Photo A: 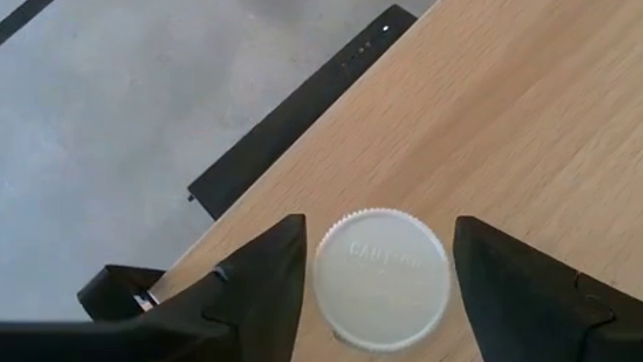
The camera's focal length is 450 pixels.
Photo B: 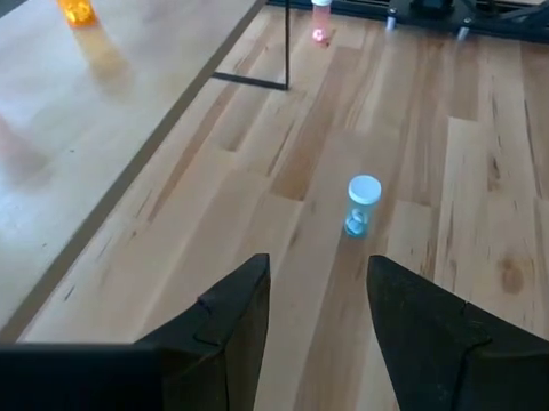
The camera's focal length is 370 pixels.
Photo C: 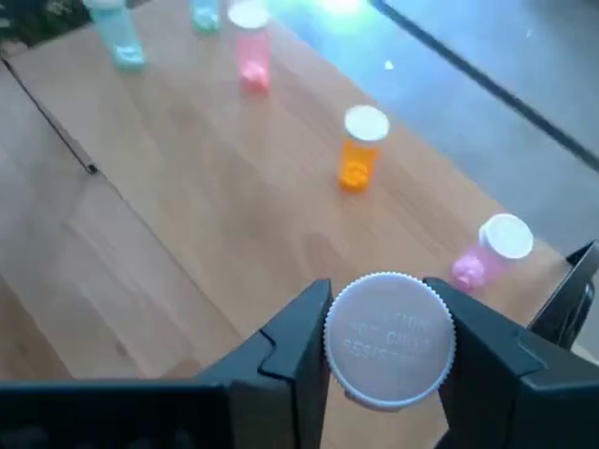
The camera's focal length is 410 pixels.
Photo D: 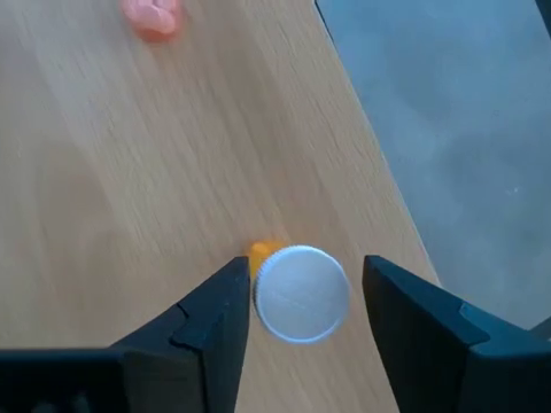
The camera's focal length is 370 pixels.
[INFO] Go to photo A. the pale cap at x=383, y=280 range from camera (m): 0.08
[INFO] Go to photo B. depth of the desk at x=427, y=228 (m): 0.35
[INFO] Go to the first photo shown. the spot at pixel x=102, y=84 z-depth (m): 1.30
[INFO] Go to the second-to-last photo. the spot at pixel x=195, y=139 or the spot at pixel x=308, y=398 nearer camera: spot at pixel x=308, y=398
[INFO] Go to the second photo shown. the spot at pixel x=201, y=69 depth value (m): 0.26
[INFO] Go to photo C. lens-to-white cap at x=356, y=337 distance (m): 0.08
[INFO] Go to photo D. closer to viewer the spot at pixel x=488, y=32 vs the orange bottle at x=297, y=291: orange bottle at x=297, y=291
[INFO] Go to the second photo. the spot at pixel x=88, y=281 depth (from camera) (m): 0.33
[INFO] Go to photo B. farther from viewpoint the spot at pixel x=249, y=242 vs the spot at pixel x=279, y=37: spot at pixel x=279, y=37
